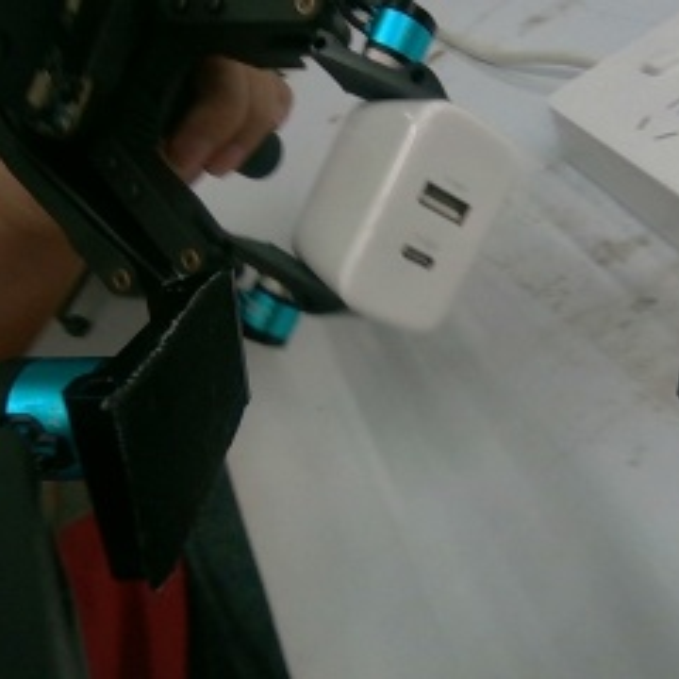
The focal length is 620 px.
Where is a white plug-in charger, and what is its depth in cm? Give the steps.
Pixel: (422, 168)
Opposite edges: (349, 305), (455, 104)
Span in pixels = √((455 − 349)² + (305 − 104)²) = 227 px
True span ≈ 4.9 cm
Depth = focal length × true span / span in pixels = 620 × 4.9 / 227 = 13.4 cm
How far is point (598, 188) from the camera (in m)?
0.261
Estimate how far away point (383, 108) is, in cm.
14.4
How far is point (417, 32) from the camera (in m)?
0.153
